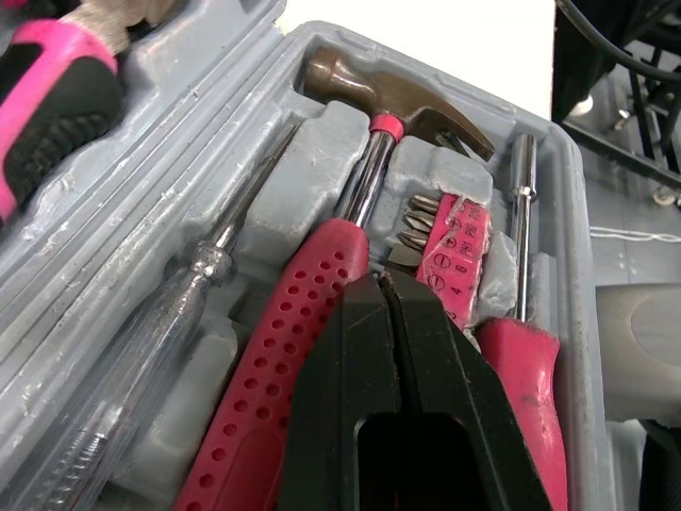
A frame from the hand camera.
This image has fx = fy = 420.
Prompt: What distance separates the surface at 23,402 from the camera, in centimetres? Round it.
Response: Looks like 7 cm.

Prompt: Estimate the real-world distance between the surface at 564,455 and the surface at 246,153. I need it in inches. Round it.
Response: I'd say 4 in.

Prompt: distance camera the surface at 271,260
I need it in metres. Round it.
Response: It's about 0.11 m away.

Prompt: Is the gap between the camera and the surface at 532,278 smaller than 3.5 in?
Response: no

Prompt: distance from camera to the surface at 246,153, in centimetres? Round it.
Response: I'd estimate 12 cm.

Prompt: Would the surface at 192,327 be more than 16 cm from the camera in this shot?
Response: no

